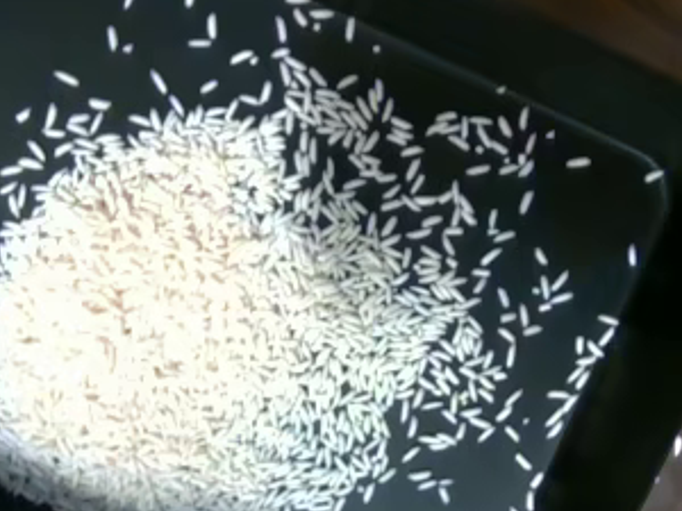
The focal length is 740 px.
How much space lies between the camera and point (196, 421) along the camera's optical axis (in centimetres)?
21.9

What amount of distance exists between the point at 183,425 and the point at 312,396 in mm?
39

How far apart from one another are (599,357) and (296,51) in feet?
0.418

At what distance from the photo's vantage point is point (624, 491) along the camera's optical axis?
0.648ft

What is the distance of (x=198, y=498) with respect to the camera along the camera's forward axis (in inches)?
8.69

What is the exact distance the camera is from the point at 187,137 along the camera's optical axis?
0.215 metres

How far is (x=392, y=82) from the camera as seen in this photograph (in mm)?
215

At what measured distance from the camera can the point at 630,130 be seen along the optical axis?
8.23 inches

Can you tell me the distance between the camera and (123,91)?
21.4 centimetres

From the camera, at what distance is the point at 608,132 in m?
0.214

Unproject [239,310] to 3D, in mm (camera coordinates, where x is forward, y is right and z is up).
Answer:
(217, -29, -16)

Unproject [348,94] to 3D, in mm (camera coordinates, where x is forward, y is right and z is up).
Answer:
(215, 2, 46)

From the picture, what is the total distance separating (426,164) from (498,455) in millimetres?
91

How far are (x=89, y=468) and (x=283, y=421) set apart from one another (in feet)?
0.194

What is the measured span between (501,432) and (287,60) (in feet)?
0.417

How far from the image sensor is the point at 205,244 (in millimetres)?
216

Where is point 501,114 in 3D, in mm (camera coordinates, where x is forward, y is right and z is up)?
(215, 47, 41)

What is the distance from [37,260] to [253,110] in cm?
7.6
